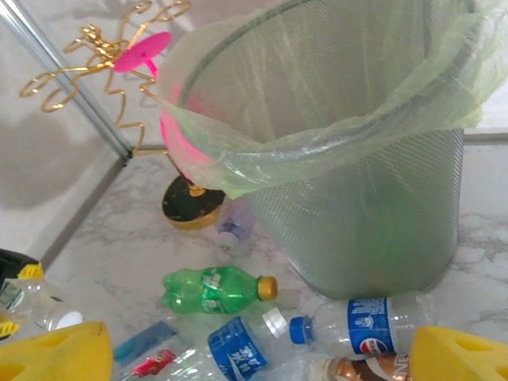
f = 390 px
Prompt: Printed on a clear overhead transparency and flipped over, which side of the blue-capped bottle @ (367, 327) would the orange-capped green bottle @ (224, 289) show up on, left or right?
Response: Right.

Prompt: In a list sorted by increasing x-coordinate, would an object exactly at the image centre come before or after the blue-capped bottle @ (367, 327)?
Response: Before.

